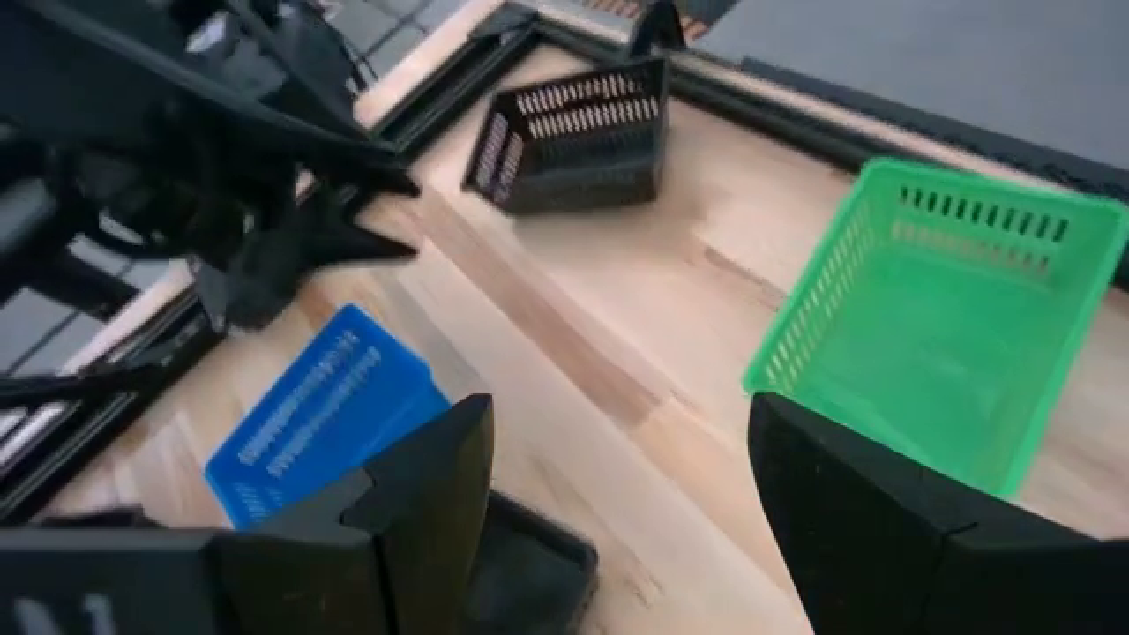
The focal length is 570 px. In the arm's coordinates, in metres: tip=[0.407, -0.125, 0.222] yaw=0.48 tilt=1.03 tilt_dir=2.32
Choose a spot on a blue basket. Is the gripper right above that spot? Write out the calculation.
Blue basket: at (327, 415)
Where the gripper would land: (781, 606)
Gap right in the picture ≈ -0.310 m
Gap up in the picture ≈ 0.149 m
Picture right, in the arm's axes = (cos(yaw), sin(yaw)) = (cos(0.48), sin(0.48)) = (0.887, 0.462)
Picture up, in the arm's axes = (-sin(yaw), cos(yaw)) = (-0.462, 0.887)
Move = gap right · picture right + gap up · picture up = -0.310 · (0.887, 0.462) + 0.149 · (-0.462, 0.887) = (-0.344, -0.011) m
New position = tip + move = (0.407, -0.125) + (-0.344, -0.011) = (0.063, -0.136) m
Distance to move = √((-0.344)² + (-0.011)²) = 0.344 m
Lined up (within 0.02 m)? 0.344 ≥ 0.02, so no
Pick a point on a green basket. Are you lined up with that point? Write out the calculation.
Green basket: at (946, 318)
Where the gripper would land: (781, 606)
Gap right in the picture ≈ 0.119 m
Gap up in the picture ≈ 0.139 m
Picture right, in the arm's axes = (cos(yaw), sin(yaw)) = (cos(0.48), sin(0.48)) = (0.887, 0.462)
Picture up, in the arm's axes = (-sin(yaw), cos(yaw)) = (-0.462, 0.887)
Move = gap right · picture right + gap up · picture up = 0.119 · (0.887, 0.462) + 0.139 · (-0.462, 0.887) = (0.041, 0.178) m
New position = tip + move = (0.407, -0.125) + (0.041, 0.178) = (0.448, 0.053) m
Distance to move = √(0.041² + 0.178²) = 0.183 m
Lined up (within 0.02 m)? 0.183 ≥ 0.02, so no
